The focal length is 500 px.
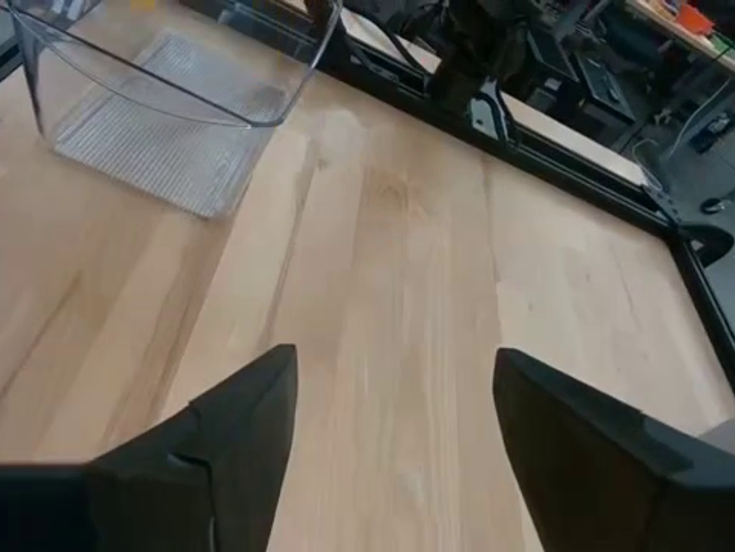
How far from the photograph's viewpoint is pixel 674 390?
48.2 cm

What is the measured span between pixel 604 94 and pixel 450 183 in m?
1.928

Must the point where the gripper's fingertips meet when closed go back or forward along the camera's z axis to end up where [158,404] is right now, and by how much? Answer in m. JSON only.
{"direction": "forward", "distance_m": 0.150}

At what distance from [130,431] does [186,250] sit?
0.124m

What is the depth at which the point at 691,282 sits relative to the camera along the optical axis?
24.69 inches

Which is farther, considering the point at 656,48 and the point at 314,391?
the point at 656,48

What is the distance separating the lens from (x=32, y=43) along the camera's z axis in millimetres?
272

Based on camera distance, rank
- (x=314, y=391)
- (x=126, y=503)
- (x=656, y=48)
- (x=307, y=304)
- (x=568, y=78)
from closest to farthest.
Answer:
(x=126, y=503) → (x=314, y=391) → (x=307, y=304) → (x=568, y=78) → (x=656, y=48)

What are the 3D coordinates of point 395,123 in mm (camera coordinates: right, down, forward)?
(31, -165, 542)

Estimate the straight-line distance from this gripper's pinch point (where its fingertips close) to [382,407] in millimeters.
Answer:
223

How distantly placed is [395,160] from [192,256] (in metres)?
0.249

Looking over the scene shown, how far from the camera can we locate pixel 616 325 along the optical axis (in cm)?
50.0

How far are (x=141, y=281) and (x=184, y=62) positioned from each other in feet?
0.802

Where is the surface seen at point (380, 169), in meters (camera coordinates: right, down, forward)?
(0.012, -0.102, 0.478)

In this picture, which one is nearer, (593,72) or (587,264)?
(587,264)

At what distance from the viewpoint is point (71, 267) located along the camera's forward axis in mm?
281

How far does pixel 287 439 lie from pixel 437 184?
0.438 metres

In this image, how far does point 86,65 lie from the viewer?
0.868ft

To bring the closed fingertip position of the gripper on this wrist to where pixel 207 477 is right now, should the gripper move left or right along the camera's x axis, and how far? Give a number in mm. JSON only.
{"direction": "left", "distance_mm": 25}

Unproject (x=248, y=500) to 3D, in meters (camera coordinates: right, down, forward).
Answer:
(-0.017, 0.032, 0.070)

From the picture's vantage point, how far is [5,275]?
262 mm

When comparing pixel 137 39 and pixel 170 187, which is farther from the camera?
pixel 137 39

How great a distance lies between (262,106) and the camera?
17.81 inches

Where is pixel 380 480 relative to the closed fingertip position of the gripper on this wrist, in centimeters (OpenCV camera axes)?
(0.0, 10.1, 18.2)

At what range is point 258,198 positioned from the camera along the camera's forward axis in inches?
15.03

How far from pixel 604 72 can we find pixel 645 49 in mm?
1271

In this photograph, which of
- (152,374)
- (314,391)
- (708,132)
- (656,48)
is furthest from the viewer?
(708,132)
